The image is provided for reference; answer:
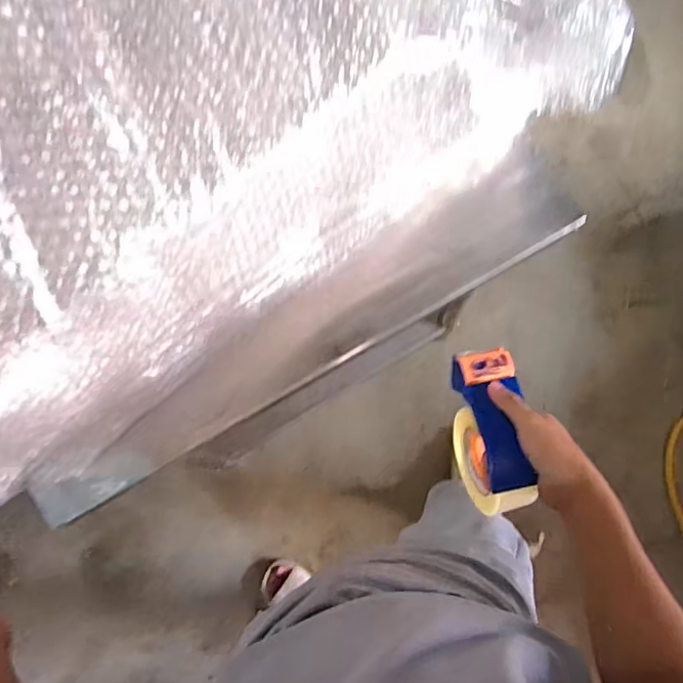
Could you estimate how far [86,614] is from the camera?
4.392 ft

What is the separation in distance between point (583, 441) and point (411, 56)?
1216 millimetres

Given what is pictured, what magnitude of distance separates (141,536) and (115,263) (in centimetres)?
109.3

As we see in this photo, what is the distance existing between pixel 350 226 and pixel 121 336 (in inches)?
11.33

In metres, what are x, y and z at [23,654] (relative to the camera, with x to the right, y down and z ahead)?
(-0.677, 0.695, 1.306)

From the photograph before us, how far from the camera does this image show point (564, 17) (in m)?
0.518

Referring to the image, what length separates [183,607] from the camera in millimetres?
1346

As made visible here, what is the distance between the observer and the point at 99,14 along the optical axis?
0.415m

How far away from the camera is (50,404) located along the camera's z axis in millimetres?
462

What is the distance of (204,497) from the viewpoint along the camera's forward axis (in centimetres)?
137.4

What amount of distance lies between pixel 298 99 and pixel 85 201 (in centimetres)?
16.6

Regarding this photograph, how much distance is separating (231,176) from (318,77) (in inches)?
3.87

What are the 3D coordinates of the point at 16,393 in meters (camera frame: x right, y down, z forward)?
(-0.215, 0.041, 0.434)

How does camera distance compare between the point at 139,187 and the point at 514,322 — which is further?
the point at 514,322

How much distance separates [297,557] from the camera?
4.389ft

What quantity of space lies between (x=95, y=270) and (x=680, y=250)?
5.261 ft

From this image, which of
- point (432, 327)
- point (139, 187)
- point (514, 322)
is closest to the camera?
point (139, 187)

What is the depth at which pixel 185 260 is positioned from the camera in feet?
1.567

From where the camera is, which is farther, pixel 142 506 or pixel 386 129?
pixel 142 506

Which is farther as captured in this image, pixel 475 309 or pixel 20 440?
pixel 475 309

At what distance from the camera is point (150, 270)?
0.463 m

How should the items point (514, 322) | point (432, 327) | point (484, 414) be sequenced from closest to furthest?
point (484, 414), point (432, 327), point (514, 322)

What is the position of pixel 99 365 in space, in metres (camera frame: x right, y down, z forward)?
(-0.179, 0.024, 0.480)
